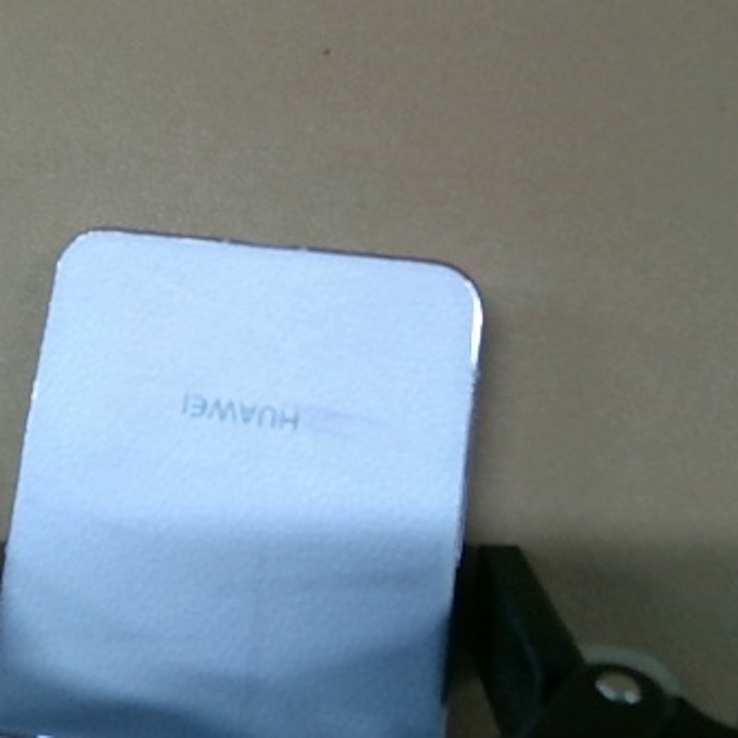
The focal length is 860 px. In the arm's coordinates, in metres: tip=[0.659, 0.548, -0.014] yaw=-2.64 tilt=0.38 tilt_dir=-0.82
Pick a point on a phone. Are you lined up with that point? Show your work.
Phone: pixel (243, 470)
Going straight down, the gripper lands at: (235, 562)
Offset right in the image ≈ 0.006 m
Offset up in the image ≈ 0.017 m
Image right, in the arm's axes = (cos(yaw), sin(yaw)) = (cos(-2.64), sin(-2.64)) = (-0.877, -0.481)
Image up, in the arm's axes = (-sin(yaw), cos(yaw)) = (0.481, -0.877)
Move = offset right × image right + offset up × image up = 0.006 × (-0.877, -0.481) + 0.017 × (0.481, -0.877) = (0.003, -0.018) m
New position = tip + move = (0.659, 0.548) + (0.003, -0.018) = (0.662, 0.530) m
Length of the move = √(0.003² + (-0.018)²) = 0.018 m
Lined up (within 0.02 m)? 0.018 < 0.02, so yes
